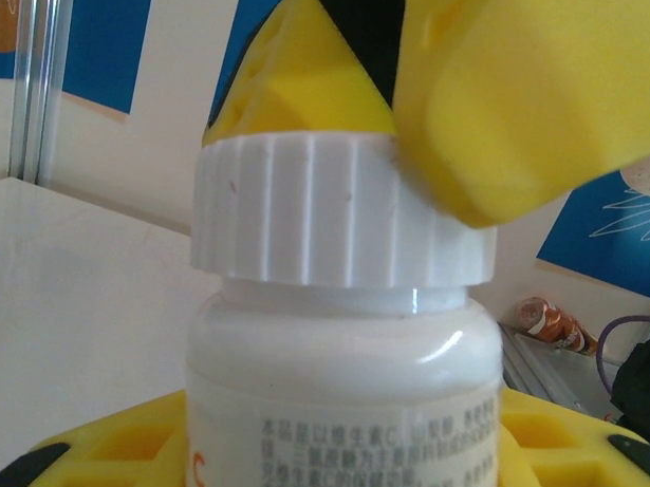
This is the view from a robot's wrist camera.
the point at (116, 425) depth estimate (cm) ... 7.4
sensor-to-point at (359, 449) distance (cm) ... 5.3
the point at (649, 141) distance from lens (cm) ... 4.3
